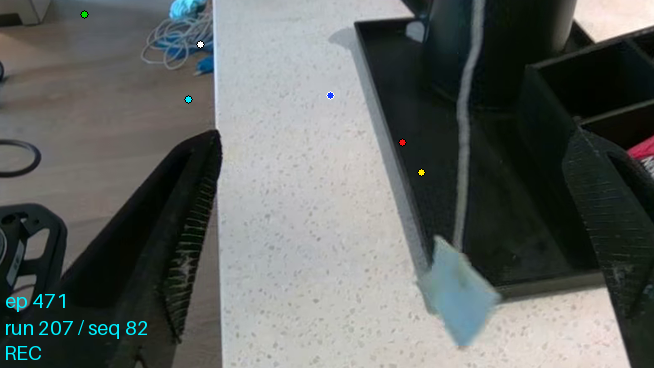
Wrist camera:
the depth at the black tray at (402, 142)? 0.47 m
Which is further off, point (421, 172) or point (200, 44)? point (200, 44)
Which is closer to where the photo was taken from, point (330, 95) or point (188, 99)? point (330, 95)
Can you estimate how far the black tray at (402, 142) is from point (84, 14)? 2.47 m
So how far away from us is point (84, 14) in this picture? 2.51 m
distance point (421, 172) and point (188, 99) 1.65 m
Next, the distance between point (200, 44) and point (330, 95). 1.82 m
